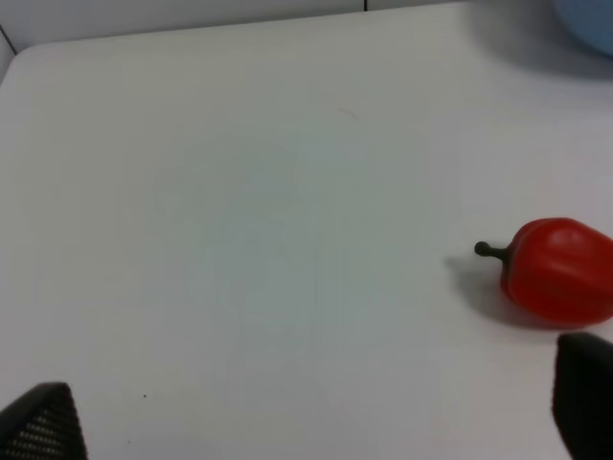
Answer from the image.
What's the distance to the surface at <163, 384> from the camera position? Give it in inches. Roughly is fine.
13 inches from the camera.
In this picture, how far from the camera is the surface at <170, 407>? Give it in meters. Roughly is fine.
Looks like 0.32 meters.
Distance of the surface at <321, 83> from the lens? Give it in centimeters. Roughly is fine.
It's 51 centimeters away.
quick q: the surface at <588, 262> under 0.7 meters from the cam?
Yes.
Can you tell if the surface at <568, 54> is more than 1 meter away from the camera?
No.
